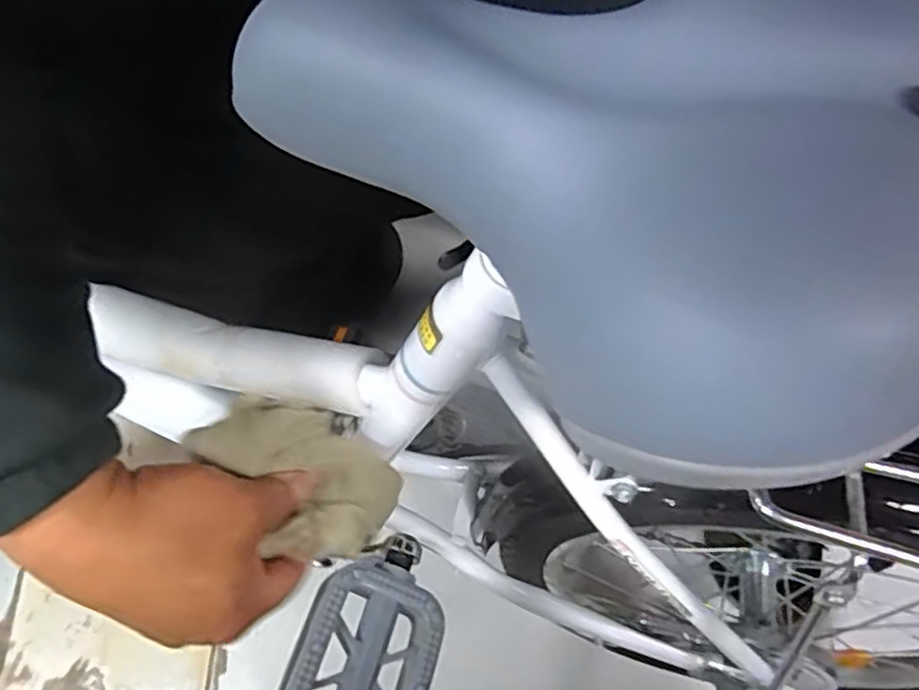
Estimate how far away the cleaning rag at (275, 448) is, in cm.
37.7
